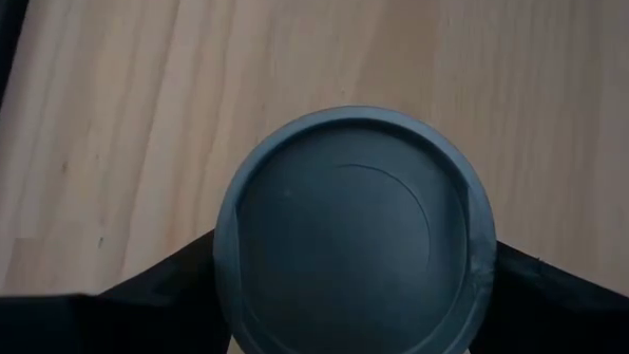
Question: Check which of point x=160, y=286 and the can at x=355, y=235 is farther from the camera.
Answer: can at x=355, y=235

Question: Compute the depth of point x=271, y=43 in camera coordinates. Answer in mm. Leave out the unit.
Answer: 319

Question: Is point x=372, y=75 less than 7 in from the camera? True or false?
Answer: False.

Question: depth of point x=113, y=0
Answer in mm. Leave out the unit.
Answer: 318

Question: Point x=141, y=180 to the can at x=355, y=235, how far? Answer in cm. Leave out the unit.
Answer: 25.9

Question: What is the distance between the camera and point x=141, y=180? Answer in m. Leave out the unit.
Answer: 0.300

